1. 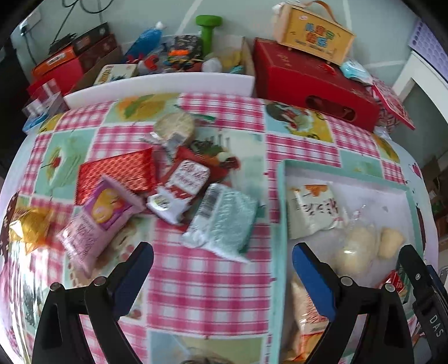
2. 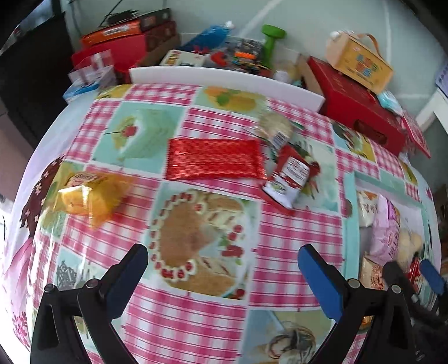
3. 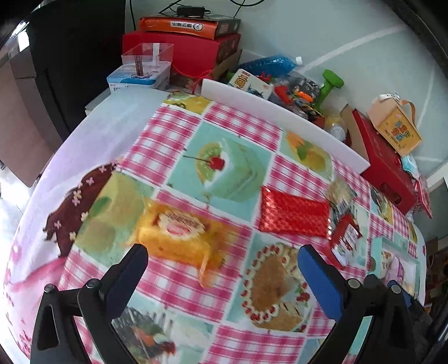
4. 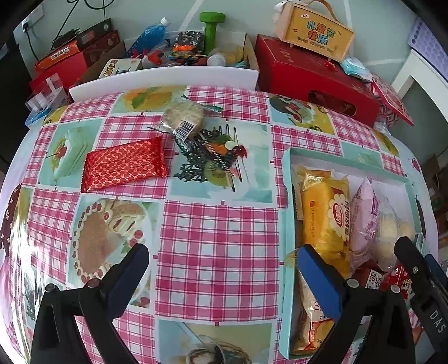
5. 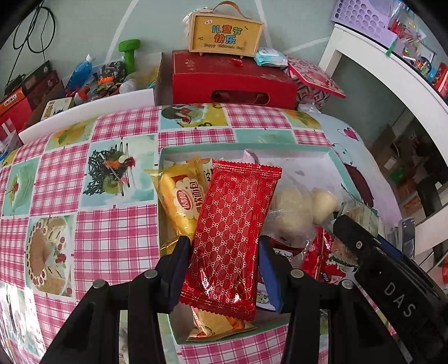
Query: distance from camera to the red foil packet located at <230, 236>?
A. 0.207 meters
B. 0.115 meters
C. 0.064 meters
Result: B.
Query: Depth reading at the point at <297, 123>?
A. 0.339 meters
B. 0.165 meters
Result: A.
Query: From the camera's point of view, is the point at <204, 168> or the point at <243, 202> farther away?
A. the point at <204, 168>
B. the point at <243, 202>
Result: A.
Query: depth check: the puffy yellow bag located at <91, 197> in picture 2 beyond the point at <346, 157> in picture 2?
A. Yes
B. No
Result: B.
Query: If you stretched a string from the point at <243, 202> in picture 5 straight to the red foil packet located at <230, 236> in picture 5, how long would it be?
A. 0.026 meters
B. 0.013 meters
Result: A.
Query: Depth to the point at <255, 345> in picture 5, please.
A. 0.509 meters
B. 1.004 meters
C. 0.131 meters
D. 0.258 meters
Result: C.
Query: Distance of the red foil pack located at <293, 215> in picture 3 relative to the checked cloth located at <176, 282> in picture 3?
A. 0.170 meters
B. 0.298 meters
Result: A.
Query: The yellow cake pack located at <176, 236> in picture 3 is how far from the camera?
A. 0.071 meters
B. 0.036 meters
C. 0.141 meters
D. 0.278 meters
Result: C.
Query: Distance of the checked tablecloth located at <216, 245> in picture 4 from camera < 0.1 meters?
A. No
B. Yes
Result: A.
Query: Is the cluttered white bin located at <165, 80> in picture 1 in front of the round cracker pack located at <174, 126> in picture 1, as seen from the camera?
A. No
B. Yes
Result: A.
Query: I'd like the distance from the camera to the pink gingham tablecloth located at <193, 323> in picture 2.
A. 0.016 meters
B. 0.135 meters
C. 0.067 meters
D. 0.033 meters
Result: B.
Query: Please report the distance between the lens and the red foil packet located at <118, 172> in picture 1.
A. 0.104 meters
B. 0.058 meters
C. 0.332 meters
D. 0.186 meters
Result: D.
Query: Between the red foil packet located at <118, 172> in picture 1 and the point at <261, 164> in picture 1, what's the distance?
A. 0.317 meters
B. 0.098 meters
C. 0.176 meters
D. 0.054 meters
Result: C.
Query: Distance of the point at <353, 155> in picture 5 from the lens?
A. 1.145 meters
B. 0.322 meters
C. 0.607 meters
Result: B.
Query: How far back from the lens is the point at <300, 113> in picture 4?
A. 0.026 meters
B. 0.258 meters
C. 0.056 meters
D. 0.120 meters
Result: B.
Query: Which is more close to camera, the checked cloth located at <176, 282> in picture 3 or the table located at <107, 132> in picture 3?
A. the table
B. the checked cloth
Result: B.
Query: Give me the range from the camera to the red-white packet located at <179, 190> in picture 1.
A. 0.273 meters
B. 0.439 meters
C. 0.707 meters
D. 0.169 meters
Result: D.
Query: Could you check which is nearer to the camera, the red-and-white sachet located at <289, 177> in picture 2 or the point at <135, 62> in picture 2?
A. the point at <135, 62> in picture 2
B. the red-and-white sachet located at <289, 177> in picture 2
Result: B.
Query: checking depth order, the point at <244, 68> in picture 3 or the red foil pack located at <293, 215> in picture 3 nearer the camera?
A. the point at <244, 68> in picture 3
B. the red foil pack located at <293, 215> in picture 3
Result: B.
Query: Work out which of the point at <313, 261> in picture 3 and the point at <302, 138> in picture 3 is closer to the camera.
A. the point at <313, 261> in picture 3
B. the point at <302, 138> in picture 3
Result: A.
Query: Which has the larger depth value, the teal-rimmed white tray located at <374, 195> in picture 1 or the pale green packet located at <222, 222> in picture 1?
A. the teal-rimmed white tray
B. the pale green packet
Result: A.
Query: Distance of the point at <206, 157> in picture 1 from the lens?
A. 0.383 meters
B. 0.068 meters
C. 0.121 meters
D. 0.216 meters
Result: D.
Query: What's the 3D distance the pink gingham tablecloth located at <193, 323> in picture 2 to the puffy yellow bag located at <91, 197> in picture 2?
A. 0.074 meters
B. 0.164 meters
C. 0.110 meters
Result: B.
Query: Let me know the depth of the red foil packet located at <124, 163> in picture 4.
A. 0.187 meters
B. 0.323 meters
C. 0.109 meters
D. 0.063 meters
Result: A.
